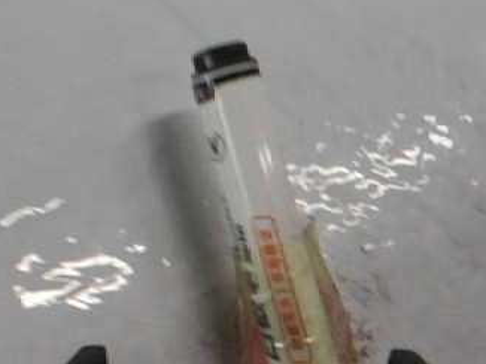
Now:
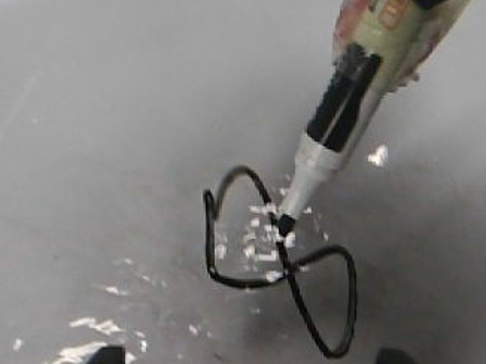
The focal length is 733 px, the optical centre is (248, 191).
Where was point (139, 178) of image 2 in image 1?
[327, 20]
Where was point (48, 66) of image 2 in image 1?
out of view
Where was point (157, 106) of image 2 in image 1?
out of view
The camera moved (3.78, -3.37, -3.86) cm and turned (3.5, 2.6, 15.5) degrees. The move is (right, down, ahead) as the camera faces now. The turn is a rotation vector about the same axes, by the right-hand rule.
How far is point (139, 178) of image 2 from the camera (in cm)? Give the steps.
In image 1: (327, 20)
Lens distortion: small
Corrected for the turn = (327, 20) rotated by (-3.5, -2.6, -15.5) degrees = (251, 56)
Shift in y = 56 - 178 = -122 px
Pixels from centre = 56 - 191 = -135 px
Depth = (focal length * move down - pixels from centre * move ahead) / shift = (733 * (-3.37) - (-135) * (-3.86)) / (-122) = (-2470.21 - 521.1) / (-122) = -2991.31 / (-122) = 24.5 cm
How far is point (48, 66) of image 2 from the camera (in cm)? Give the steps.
In image 1: out of view, so can't triangulate
Depth ≈ 24.3 cm
